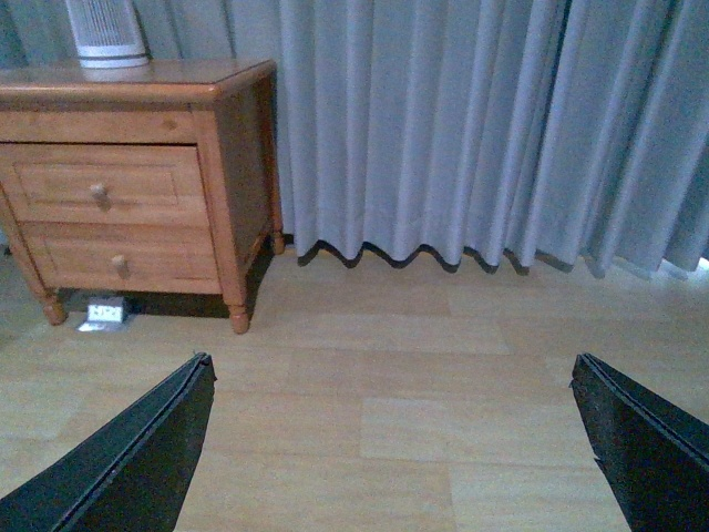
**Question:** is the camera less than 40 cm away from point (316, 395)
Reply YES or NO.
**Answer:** NO

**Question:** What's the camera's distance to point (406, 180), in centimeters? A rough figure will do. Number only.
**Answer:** 105

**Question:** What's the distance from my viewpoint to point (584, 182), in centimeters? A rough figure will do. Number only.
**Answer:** 96

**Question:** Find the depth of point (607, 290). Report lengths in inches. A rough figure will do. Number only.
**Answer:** 43

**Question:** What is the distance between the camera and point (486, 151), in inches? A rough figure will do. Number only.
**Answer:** 40

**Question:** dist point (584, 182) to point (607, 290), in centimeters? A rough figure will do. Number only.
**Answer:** 31

